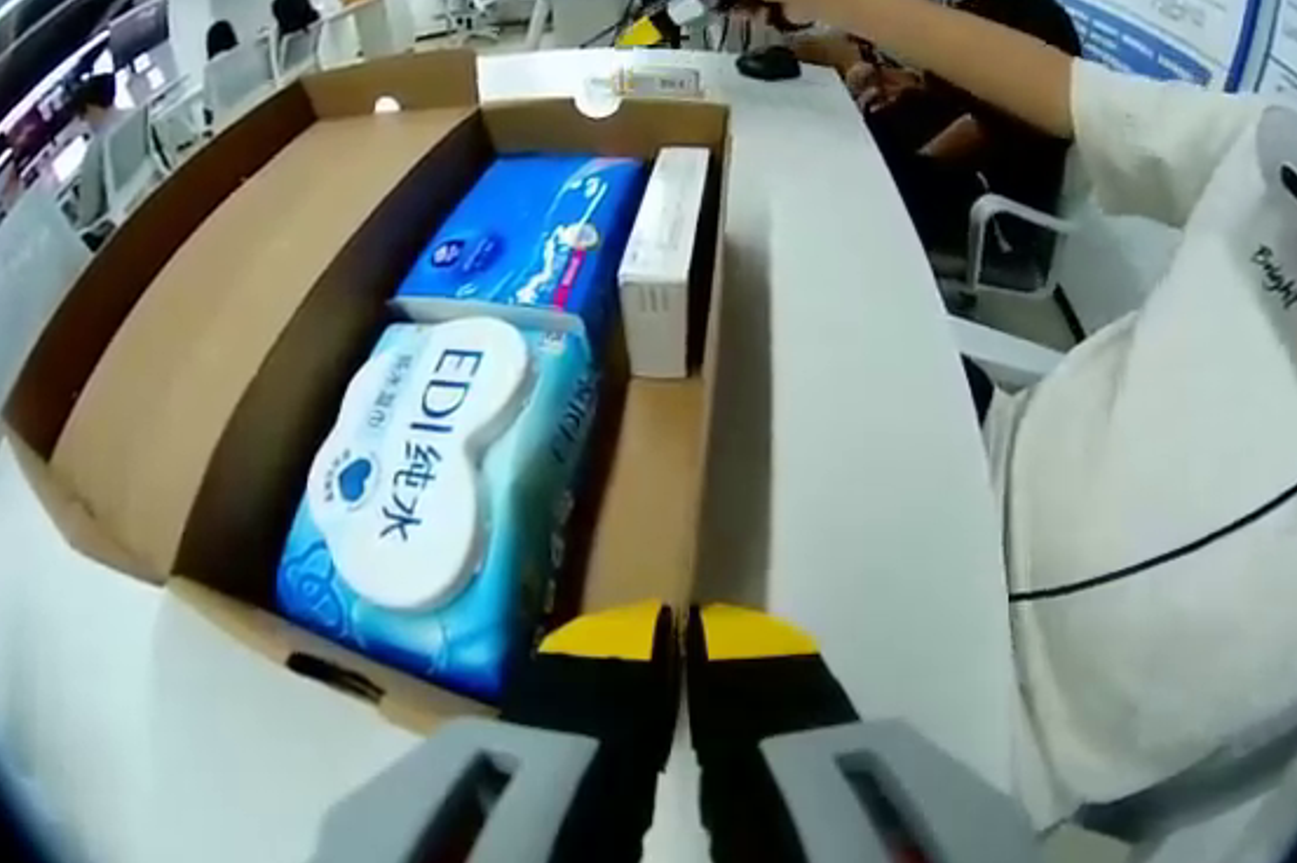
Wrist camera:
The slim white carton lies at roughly 194 millimeters from the camera.
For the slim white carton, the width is 26 millimeters.
